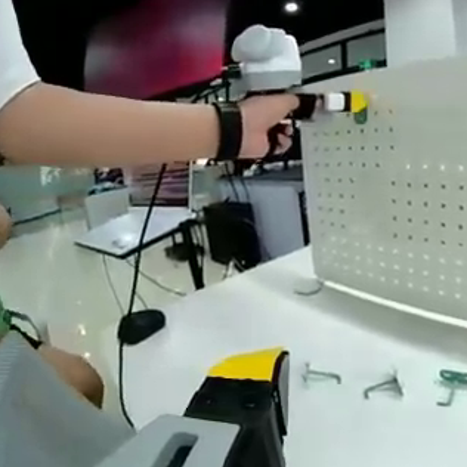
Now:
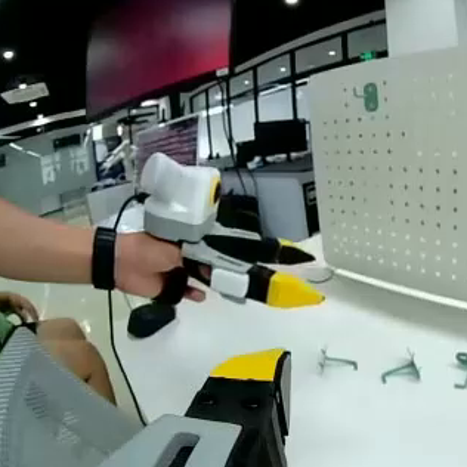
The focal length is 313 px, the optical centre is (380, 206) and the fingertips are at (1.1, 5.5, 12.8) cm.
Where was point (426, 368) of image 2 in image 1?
[409, 385]
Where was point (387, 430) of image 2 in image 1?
[368, 446]
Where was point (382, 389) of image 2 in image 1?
[364, 404]
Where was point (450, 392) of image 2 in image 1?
[433, 409]
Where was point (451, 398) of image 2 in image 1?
[434, 415]
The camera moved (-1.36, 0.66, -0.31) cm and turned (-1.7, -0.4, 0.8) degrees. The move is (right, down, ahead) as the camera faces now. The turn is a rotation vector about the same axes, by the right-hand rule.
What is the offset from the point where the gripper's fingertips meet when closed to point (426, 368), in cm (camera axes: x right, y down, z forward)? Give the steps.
Same point in image 1: (409, 385)
Lens distortion: noticeable, but triangulation still works here
With the camera's turn undone = (409, 385) rotated by (1.7, 0.4, -0.8) degrees = (413, 373)
Parallax in x = 413 − 426 = -13 px
Pixels from centre = 413 − 380 = 33 px
Depth = (focal length × move right − pixels from centre × move ahead) ÷ parallax = (313 × (-1.36) − 33 × (-0.31)) ÷ (-13) = (-425.68 − (-10.23)) ÷ (-13) = -415.45 ÷ (-13) = 32.0 cm
Right of the camera ≈ 5.2 cm
Down from the camera ≈ 18.5 cm
From the fingertips = (right, down, depth) − fingertips = (5.2, 18.5, 32.0) − (1.1, 5.5, 12.8) = (4.1, 13.0, 19.2) cm
Between the fingers? no
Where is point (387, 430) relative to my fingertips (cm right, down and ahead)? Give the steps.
Same point in image 1: (368, 446)
Lens distortion: too large to triangulate
Estimated depth ≈ 24.3 cm
Right of the camera ≈ 0.7 cm
Down from the camera ≈ 21.5 cm
From the fingertips = (right, down, depth) − fingertips = (0.7, 21.5, 24.3) − (1.1, 5.5, 12.8) = (-0.4, 16.0, 11.5) cm
Between the fingers? no
